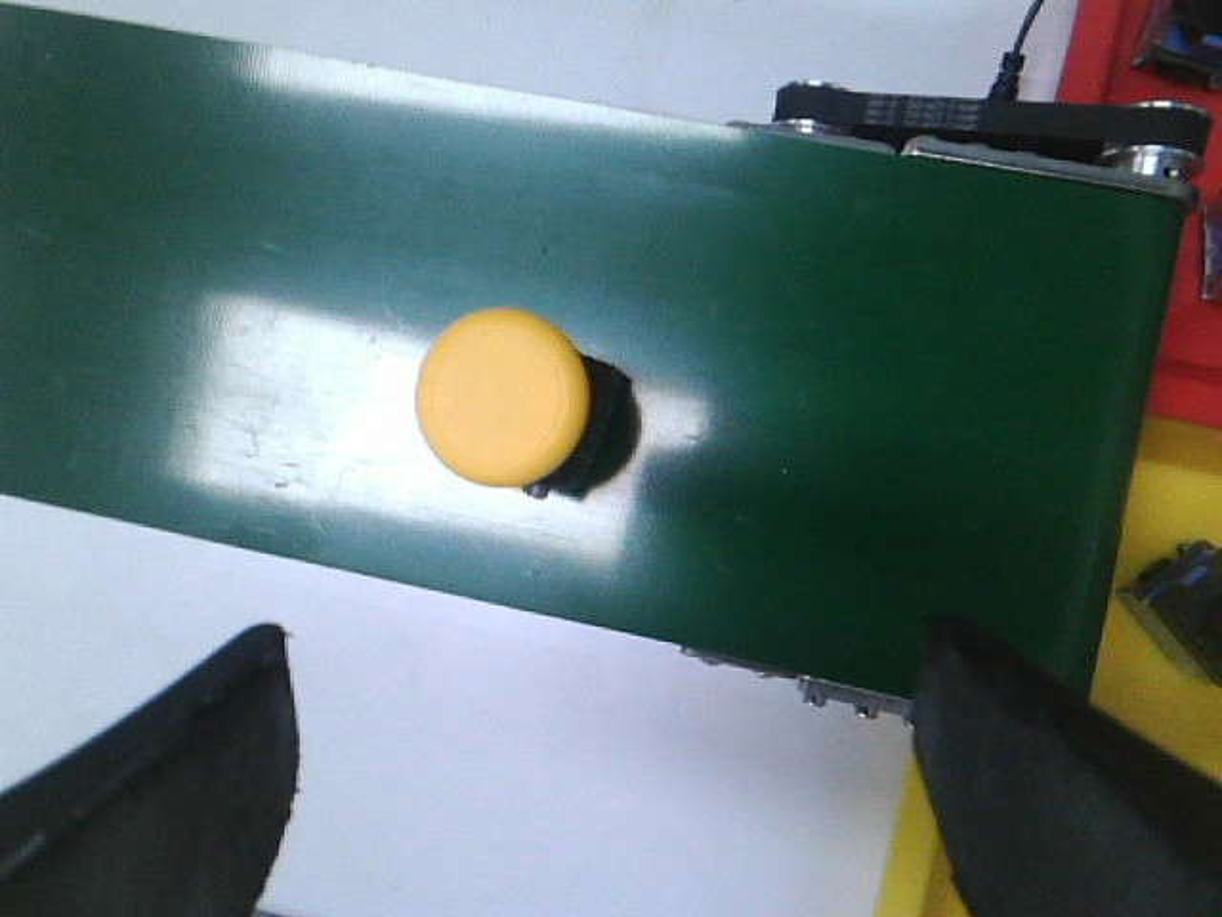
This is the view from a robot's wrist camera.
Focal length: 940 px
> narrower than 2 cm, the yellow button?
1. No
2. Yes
1
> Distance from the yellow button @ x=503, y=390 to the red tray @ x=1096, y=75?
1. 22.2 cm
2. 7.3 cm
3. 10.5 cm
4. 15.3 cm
1
